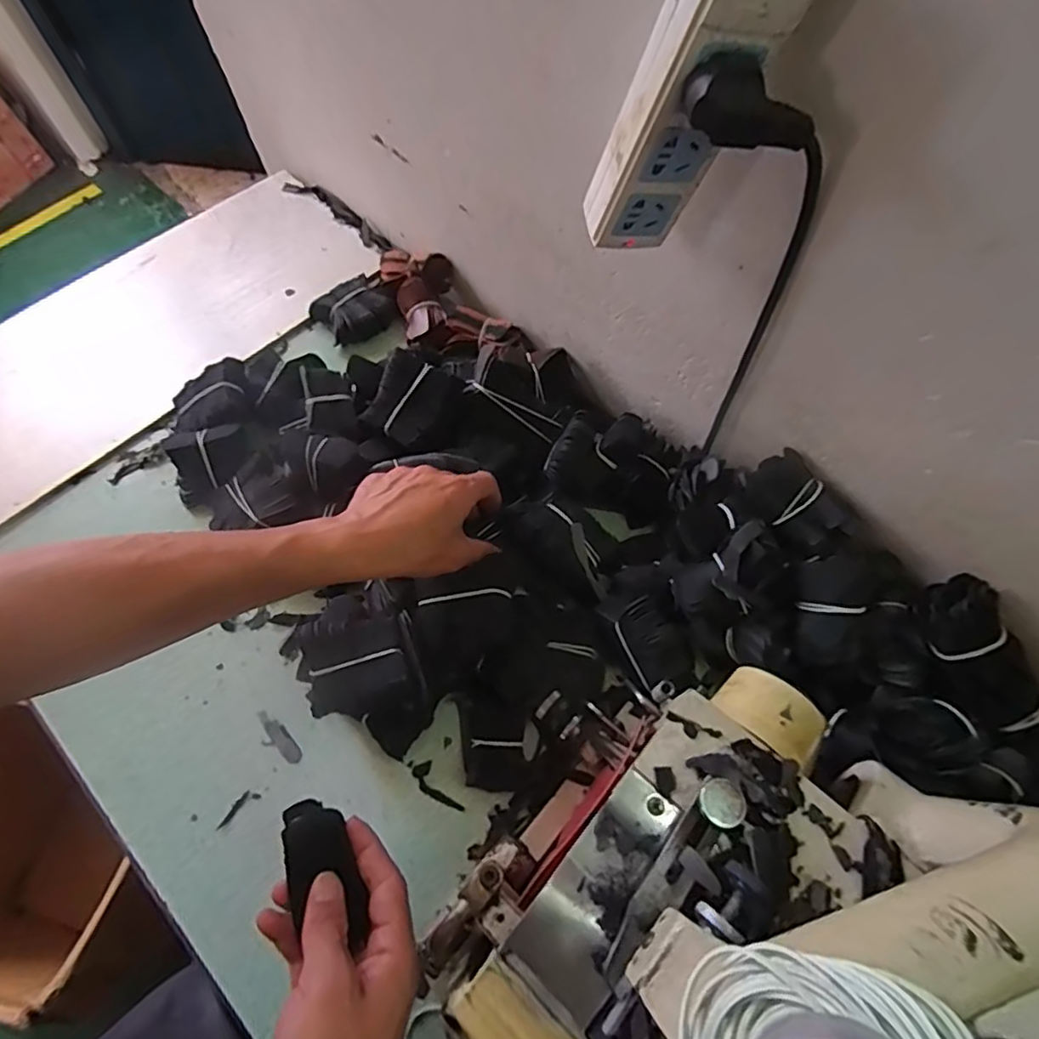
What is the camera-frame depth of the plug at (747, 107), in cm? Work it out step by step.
Opposite edges: (685, 115), (810, 116)
Real size across the view ≈ 5.8 cm
Apparent size = √((810 − 685)² + (116 − 115)²) = 125 px
Focal length ≈ 600 px
Depth = focal length × real size / apparent size = 600 × 5.8 / 125 = 27.8 cm
